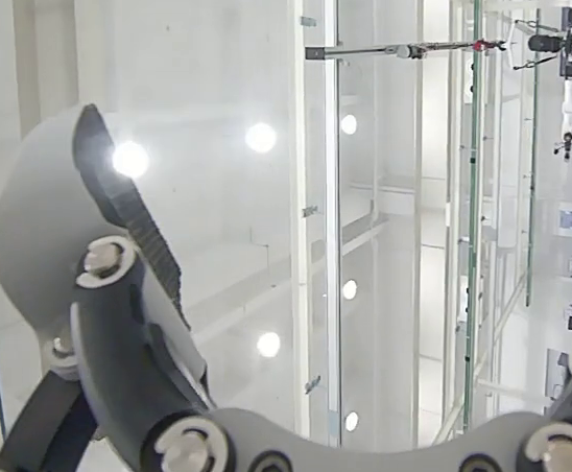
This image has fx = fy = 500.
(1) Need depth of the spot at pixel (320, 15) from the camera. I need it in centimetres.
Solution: Somewhere near 496.2 centimetres.
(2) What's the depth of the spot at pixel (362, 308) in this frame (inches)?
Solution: Close to 285.5 inches.
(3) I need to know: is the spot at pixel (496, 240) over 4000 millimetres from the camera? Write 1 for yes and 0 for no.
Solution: 1
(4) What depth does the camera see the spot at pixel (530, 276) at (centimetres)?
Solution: Maybe 692.9 centimetres.
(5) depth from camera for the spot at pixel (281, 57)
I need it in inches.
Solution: 230.9 inches.
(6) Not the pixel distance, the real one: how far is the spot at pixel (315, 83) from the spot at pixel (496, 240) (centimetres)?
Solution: 361.0 centimetres or so.
